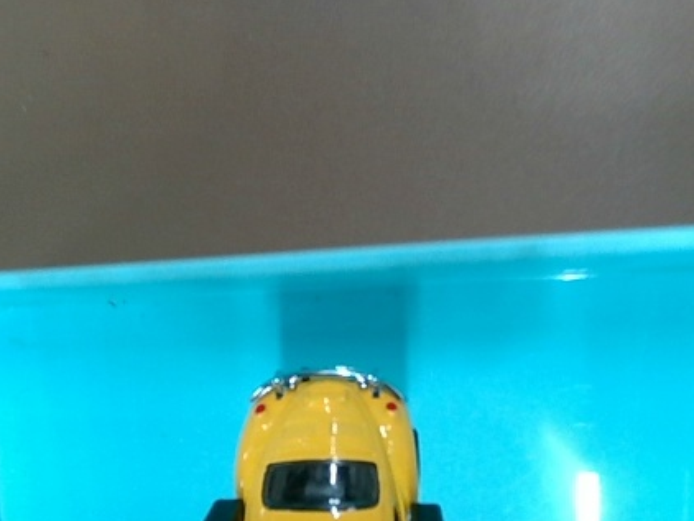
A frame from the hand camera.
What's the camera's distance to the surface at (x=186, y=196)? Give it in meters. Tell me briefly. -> Along the camera's viewing axis, the surface at (x=186, y=196) is 0.253 m out.
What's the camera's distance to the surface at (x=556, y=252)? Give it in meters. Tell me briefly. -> Along the camera's viewing axis, the surface at (x=556, y=252) is 0.126 m out.
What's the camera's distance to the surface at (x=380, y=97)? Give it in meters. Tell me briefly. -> Along the camera's viewing axis, the surface at (x=380, y=97) is 0.235 m out.
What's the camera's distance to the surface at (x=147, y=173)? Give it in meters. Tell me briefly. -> Along the camera's viewing axis, the surface at (x=147, y=173) is 0.257 m out.
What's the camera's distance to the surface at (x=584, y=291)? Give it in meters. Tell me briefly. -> Along the camera's viewing axis, the surface at (x=584, y=291) is 0.220 m out.
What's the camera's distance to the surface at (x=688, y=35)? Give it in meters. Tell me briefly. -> Along the camera's viewing axis, the surface at (x=688, y=35) is 0.212 m out.
